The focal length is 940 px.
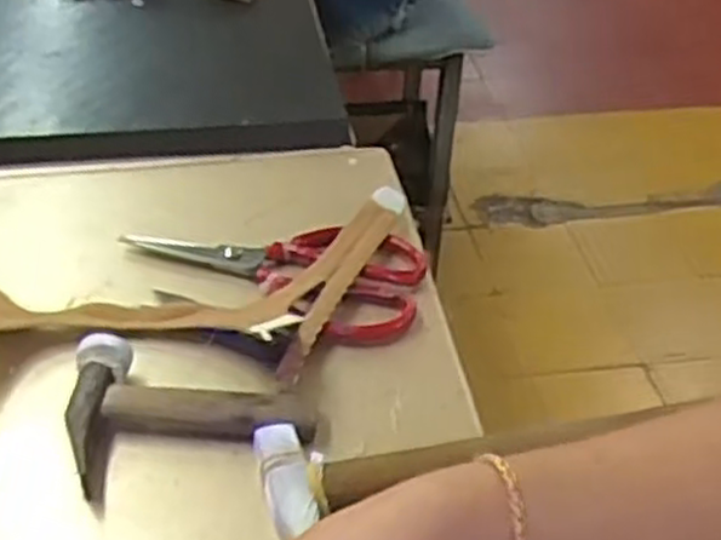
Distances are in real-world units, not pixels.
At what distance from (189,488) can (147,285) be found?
15.5 cm

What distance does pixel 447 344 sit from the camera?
563 millimetres

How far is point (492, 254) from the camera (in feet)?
5.831

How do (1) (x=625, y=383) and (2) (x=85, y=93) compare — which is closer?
(2) (x=85, y=93)

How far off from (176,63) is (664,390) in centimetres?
106.8

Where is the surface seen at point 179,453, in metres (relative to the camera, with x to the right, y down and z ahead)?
(-0.095, 0.097, 0.490)

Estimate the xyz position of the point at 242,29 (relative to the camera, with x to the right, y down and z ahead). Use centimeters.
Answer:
(-10.7, -21.8, 84.4)

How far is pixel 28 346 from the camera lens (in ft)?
1.745

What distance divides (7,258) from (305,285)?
0.660ft

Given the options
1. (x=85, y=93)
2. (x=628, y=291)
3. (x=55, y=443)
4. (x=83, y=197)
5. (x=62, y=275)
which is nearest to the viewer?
(x=55, y=443)

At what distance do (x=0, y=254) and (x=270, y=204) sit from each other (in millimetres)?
193

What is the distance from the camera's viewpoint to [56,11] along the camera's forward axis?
84.5 centimetres

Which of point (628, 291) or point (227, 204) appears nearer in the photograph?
point (227, 204)

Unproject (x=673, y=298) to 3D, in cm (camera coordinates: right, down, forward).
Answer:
(56.0, 5.1, 169.8)

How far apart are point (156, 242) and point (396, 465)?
23.7cm

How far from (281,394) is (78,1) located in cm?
52.3

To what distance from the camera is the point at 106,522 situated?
460mm

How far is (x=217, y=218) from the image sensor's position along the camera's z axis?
681 millimetres

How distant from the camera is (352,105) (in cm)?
169.5

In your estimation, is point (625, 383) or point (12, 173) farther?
point (625, 383)

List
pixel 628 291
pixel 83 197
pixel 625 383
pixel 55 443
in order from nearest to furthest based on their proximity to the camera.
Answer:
pixel 55 443 < pixel 83 197 < pixel 625 383 < pixel 628 291

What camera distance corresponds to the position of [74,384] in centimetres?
50.8

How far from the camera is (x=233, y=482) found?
1.581ft
